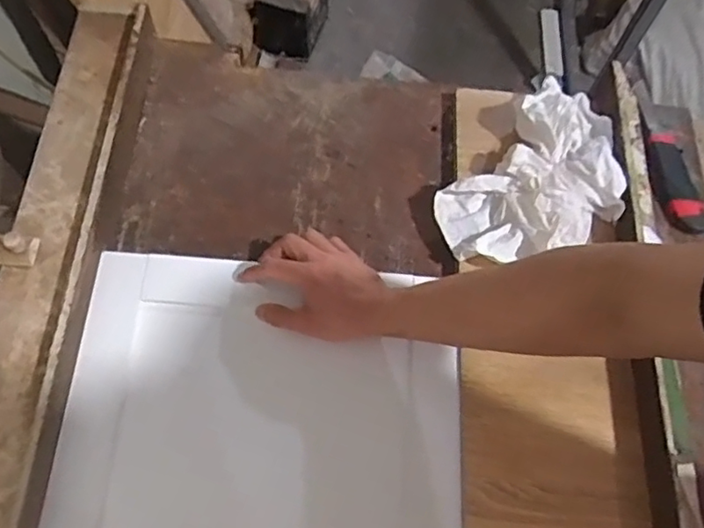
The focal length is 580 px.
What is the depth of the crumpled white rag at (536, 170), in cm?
66.9
